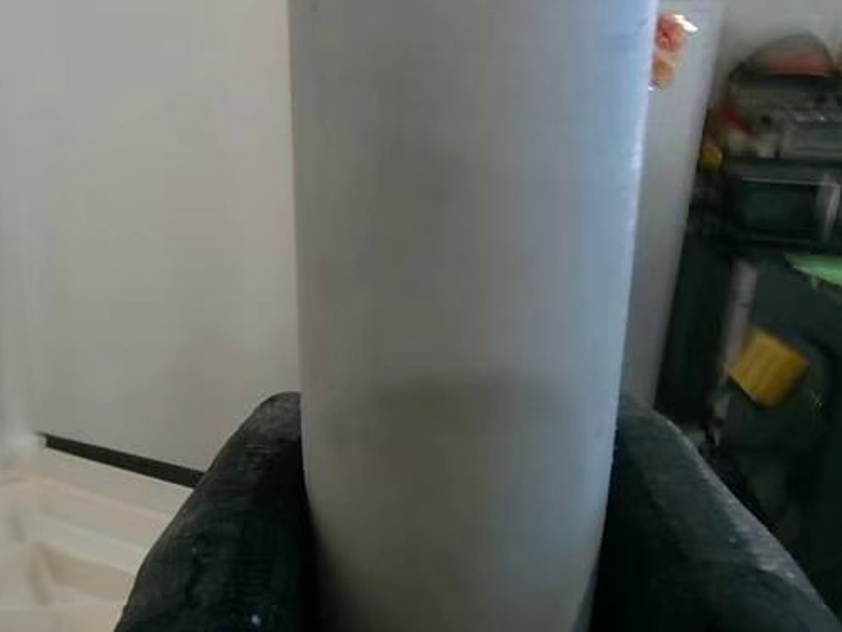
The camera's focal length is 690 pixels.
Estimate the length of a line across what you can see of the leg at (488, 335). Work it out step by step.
Actual span ≈ 3.0 cm
Edge pixels: (300, 335), (623, 335)
Span in pixels = 623 − 300 = 323 px
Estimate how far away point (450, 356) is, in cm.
5.8
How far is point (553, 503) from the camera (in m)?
0.06
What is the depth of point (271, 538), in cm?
6.2
